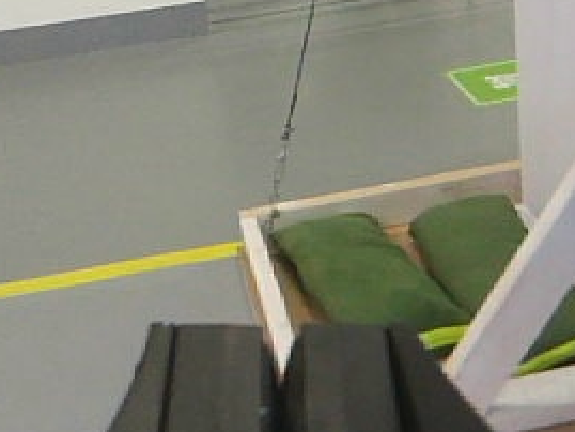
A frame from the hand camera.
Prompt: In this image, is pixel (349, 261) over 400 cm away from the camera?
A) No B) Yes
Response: A)

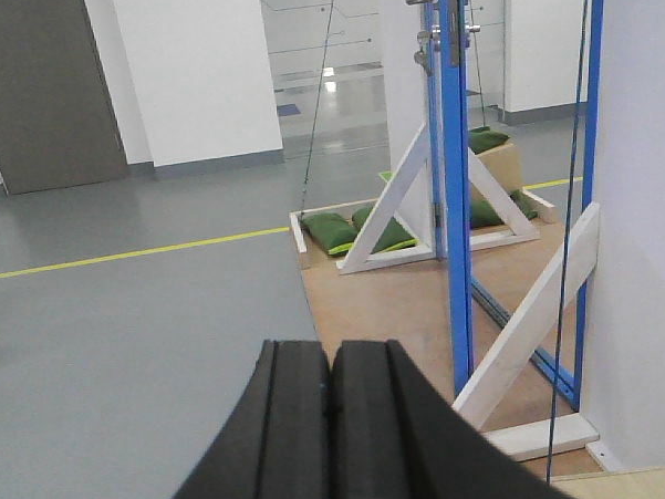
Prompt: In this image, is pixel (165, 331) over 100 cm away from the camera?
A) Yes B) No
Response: A)

